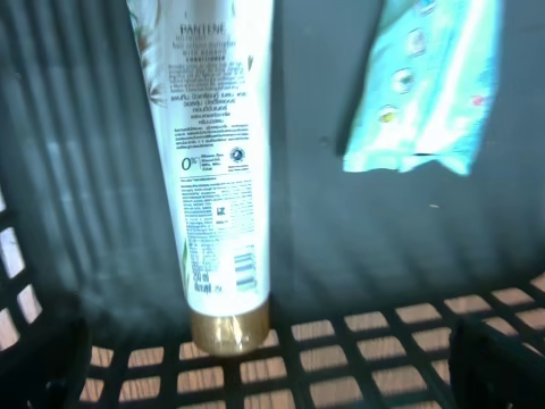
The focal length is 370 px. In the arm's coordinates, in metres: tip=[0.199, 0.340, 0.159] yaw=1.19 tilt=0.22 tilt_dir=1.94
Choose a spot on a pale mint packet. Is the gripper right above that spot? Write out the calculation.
Pale mint packet: at (430, 83)
Spot straight below the gripper: (232, 213)
Offset right in the image: about 0.101 m
Offset up in the image: about 0.065 m
Image right, in the arm's axes = (cos(yaw), sin(yaw)) = (cos(1.19), sin(1.19)) = (0.372, 0.928)
Image up, in the arm's axes = (-sin(yaw), cos(yaw)) = (-0.928, 0.372)
Move = offset right * image right + offset up * image up = 0.101 * (0.372, 0.928) + 0.065 * (-0.928, 0.372) = (-0.023, 0.118) m
Goal = tip + move = (0.199, 0.340) + (-0.023, 0.118) = (0.176, 0.458) m
Distance to move = sqrt((-0.023)^2 + 0.118^2) = 0.120 m
Lined up (within 0.02 m)? 0.120 >= 0.02, so no
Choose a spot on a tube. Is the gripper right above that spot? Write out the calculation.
Tube: at (203, 38)
Spot straight below the gripper: (232, 213)
Offset right in the image: about -0.011 m
Offset up in the image: about 0.085 m
Image right, in the arm's axes = (cos(yaw), sin(yaw)) = (cos(1.19), sin(1.19)) = (0.372, 0.928)
Image up, in the arm's axes = (-sin(yaw), cos(yaw)) = (-0.928, 0.372)
Move = offset right * image right + offset up * image up = -0.011 * (0.372, 0.928) + 0.085 * (-0.928, 0.372) = (-0.083, 0.021) m
Goal = tip + move = (0.199, 0.340) + (-0.083, 0.021) = (0.116, 0.361) m
Distance to move = sqrt((-0.083)^2 + 0.021^2) = 0.086 m
Lined up (within 0.02 m)? 0.086 >= 0.02, so no
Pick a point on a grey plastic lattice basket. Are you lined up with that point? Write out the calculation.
Grey plastic lattice basket: at (411, 250)
Spot straight below the gripper: (232, 213)
Offset right in the image: about 0.127 m
Offset up in the image: about -0.045 m
Image right, in the arm's axes = (cos(yaw), sin(yaw)) = (cos(1.19), sin(1.19)) = (0.372, 0.928)
Image up, in the arm's axes = (-sin(yaw), cos(yaw)) = (-0.928, 0.372)
Move = offset right * image right + offset up * image up = 0.127 * (0.372, 0.928) + (-0.045) * (-0.928, 0.372) = (0.089, 0.101) m
Goal = tip + move = (0.199, 0.340) + (0.089, 0.101) = (0.288, 0.441) m
Distance to move = sqrt(0.089^2 + 0.101^2) = 0.135 m
Lined up (within 0.02 m)? 0.135 >= 0.02, so no
